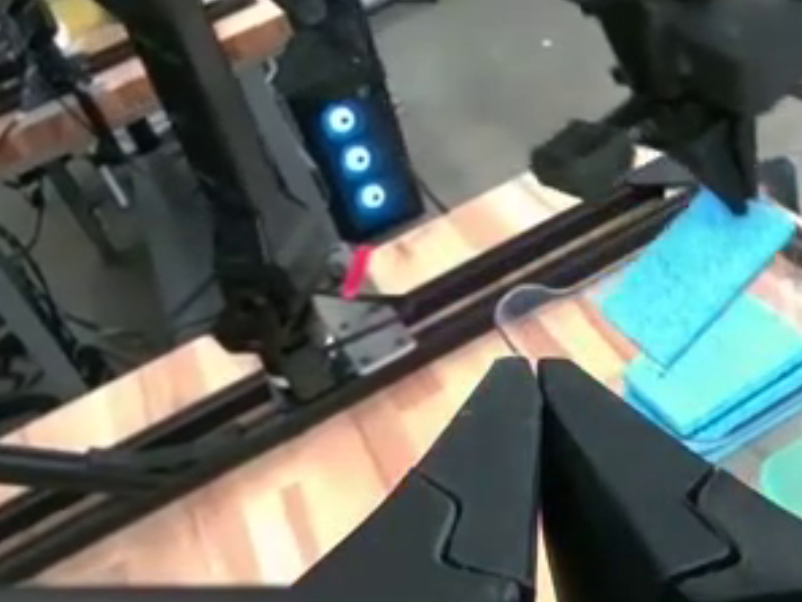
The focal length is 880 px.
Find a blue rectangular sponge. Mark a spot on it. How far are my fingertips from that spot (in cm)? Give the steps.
Where the fingertips would meet: at (553, 404), depth ≈ 10.9 cm
Blue rectangular sponge: at (716, 247), depth ≈ 51.9 cm
Forward = object depth - fingertip depth = 51.9 - 10.9 = 41.0 cm
Right of the fingertips ≈ 13.6 cm
Down from the fingertips ≈ -2.3 cm
Straight-line distance = sqrt(forward^2 + right^2 + down^2) = sqrt(41.0^2 + 13.6^2 + (-2.3)^2) = 43.3 cm
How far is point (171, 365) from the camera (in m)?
0.787
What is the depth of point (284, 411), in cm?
67.3
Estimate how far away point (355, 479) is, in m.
0.624
